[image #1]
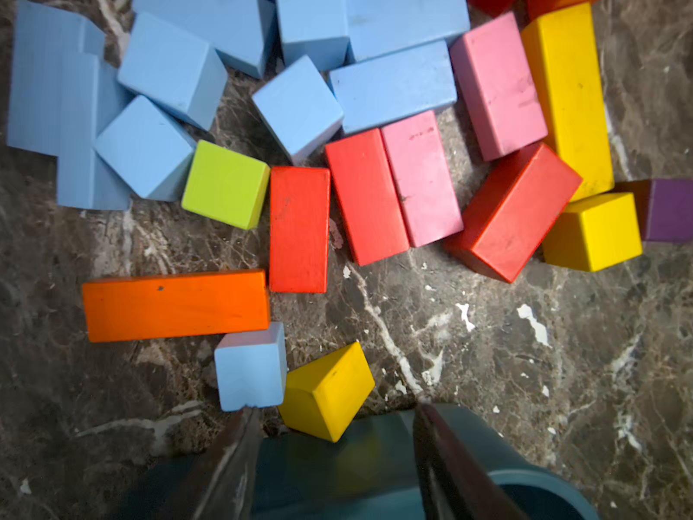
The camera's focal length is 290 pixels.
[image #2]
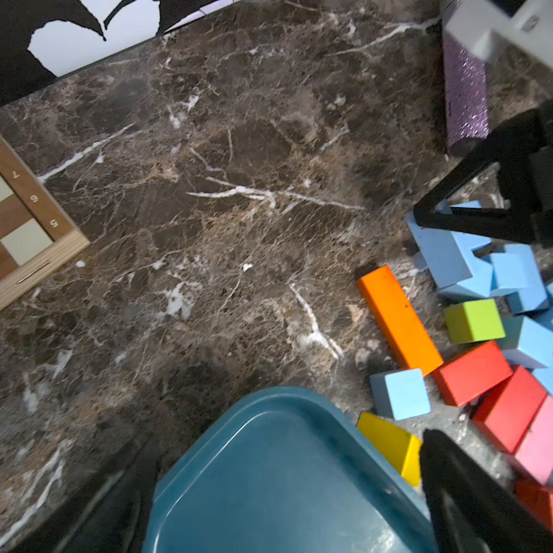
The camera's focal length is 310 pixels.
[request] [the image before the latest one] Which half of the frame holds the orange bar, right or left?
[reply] left
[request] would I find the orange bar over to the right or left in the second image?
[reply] right
